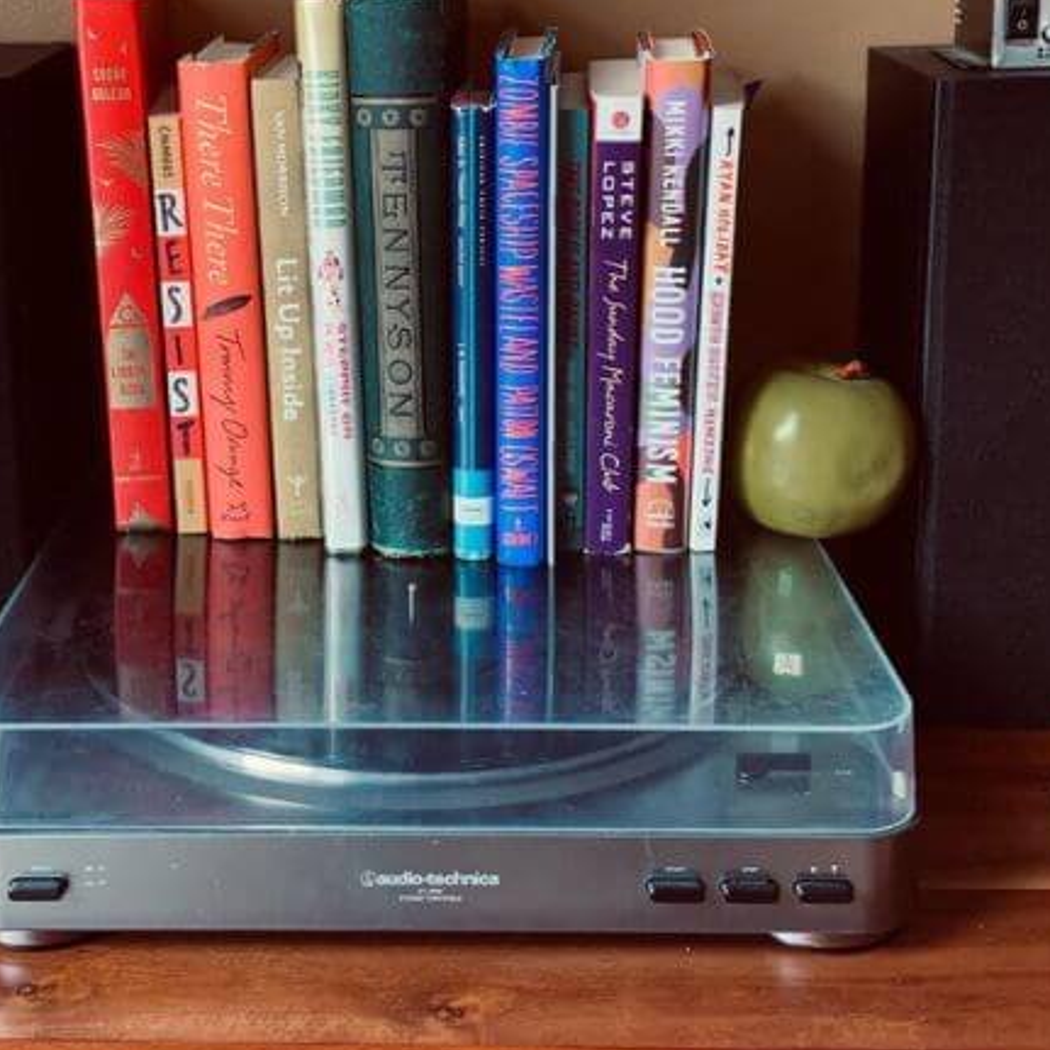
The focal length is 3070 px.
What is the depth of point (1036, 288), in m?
1.233
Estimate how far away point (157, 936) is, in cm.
114.4
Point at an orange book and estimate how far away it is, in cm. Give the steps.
Location: (227, 283)
Endpoints: (218, 40), (242, 537)
Size in pixels = sqrt((242 - 218)^2 + (537 - 40)^2) = 498 px
Real size: about 20.6 cm
Depth = focal length * real size / size in pixels = 3070 * 20.6 / 498 = 127.0 cm
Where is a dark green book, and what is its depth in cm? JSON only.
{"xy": [405, 242], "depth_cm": 124.9}
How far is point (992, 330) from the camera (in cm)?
123.7
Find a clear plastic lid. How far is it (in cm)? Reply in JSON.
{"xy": [429, 695], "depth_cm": 117.0}
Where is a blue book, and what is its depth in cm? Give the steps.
Location: (525, 298)
Endpoints: (520, 566), (525, 35)
Size in pixels = sqrt((525 - 520)^2 + (566 - 35)^2) = 531 px
Real size: about 21.7 cm
Depth = focal length * real size / size in pixels = 3070 * 21.7 / 531 = 125.5 cm
